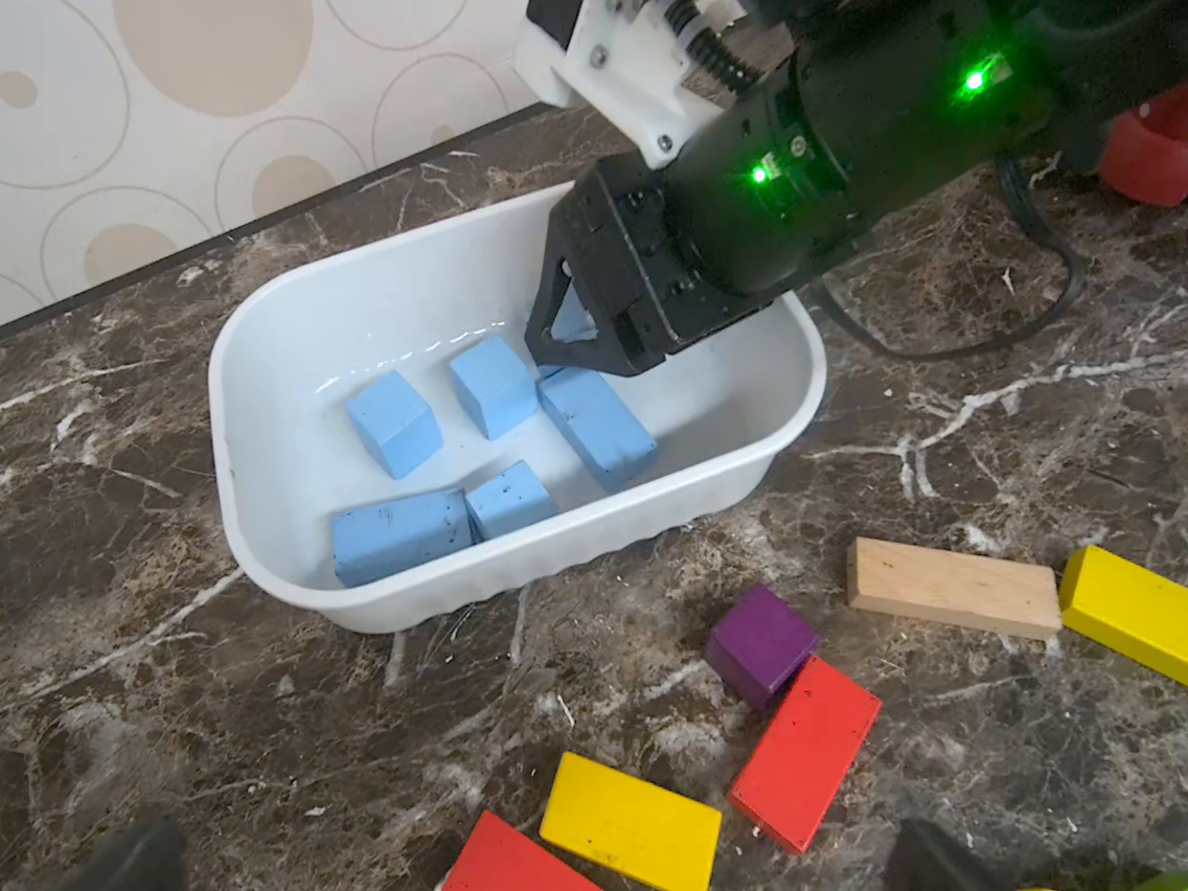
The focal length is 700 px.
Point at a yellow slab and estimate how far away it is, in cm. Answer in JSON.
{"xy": [1141, 613], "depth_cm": 26.9}
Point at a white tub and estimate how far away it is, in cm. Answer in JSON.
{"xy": [394, 304], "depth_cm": 34.6}
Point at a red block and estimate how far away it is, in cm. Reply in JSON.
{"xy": [513, 888], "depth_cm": 24.1}
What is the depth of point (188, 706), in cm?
29.6
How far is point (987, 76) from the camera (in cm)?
16.4
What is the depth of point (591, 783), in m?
0.256
